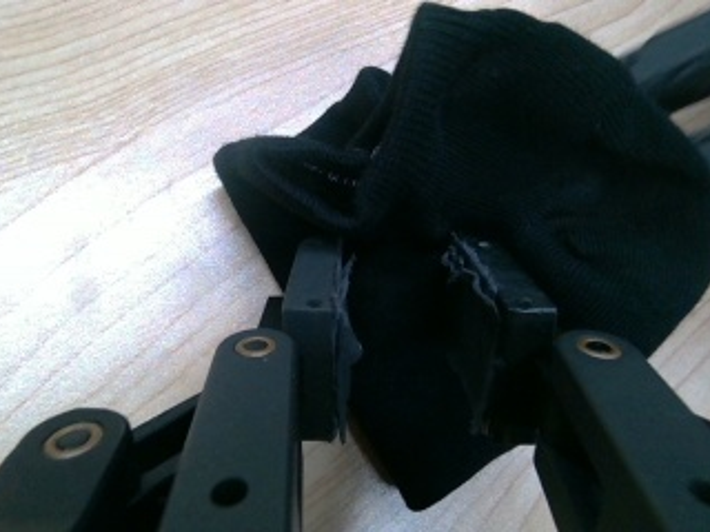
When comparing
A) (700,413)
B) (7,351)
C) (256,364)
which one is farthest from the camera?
(700,413)

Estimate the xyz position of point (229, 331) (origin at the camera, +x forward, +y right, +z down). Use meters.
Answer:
(0.107, -0.028, 0.015)

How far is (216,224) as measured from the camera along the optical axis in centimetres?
11.0

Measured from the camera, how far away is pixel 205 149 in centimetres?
11.2

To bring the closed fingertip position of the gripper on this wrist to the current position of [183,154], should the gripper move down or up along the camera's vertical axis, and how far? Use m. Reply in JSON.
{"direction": "up", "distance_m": 0.021}

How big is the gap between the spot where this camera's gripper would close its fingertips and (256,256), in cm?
2.6

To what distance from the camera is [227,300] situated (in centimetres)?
10.8

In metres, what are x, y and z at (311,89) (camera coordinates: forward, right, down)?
(0.122, -0.011, -0.045)

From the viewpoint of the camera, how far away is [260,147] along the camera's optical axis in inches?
3.49

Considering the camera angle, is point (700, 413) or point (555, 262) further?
point (700, 413)

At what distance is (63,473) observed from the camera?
2.02 inches

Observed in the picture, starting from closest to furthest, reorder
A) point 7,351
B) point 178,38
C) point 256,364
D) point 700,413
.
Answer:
1. point 256,364
2. point 7,351
3. point 178,38
4. point 700,413

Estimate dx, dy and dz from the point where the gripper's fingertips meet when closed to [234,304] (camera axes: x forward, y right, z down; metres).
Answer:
(0.000, -0.030, 0.013)

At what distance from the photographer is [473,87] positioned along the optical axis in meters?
0.08

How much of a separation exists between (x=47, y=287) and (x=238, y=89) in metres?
0.06

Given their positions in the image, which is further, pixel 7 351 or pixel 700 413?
pixel 700 413

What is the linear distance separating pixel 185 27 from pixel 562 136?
9.1 centimetres

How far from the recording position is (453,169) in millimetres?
83

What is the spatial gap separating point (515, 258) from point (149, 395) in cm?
7.9

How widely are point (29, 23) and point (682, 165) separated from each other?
0.13 m

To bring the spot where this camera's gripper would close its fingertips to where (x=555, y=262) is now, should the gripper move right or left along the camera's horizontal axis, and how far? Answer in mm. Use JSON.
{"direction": "right", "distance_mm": 32}

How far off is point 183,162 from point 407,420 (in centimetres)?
7.5

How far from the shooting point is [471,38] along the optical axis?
0.07 m

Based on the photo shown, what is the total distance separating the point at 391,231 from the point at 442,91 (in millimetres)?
28

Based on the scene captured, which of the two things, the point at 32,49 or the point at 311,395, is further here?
the point at 32,49

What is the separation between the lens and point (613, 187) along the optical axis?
8.1 cm

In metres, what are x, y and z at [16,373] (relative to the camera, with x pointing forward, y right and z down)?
(0.094, -0.067, 0.021)
